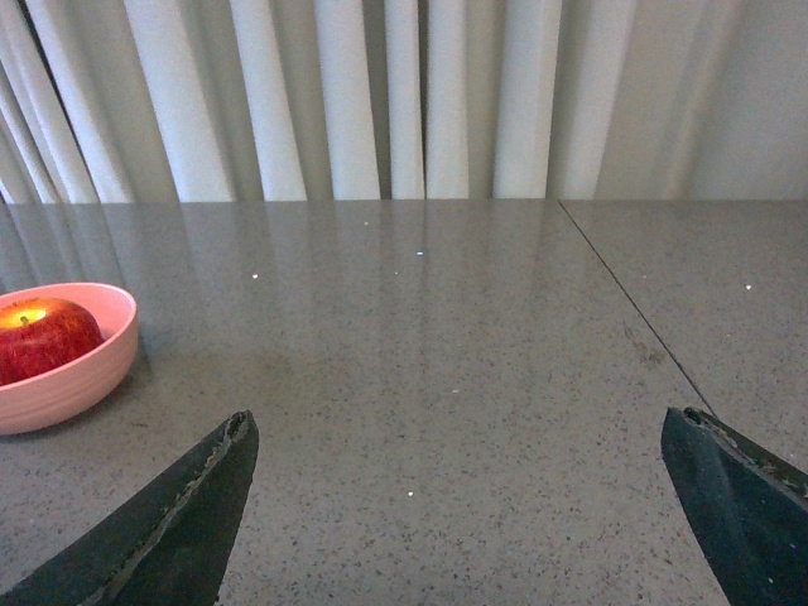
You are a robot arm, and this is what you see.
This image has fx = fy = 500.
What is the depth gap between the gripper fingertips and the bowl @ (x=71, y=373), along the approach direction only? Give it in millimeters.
Around 148 mm
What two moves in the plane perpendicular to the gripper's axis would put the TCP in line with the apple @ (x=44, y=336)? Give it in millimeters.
Left: 226 mm and down: 95 mm
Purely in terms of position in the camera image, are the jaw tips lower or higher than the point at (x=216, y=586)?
Higher
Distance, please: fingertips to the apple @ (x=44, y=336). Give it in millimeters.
Around 301 mm
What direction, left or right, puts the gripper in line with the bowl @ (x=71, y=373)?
Left
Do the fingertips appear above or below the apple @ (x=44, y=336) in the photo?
Below
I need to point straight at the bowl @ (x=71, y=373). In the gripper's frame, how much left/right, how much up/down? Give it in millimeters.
Left: 196 mm and down: 102 mm
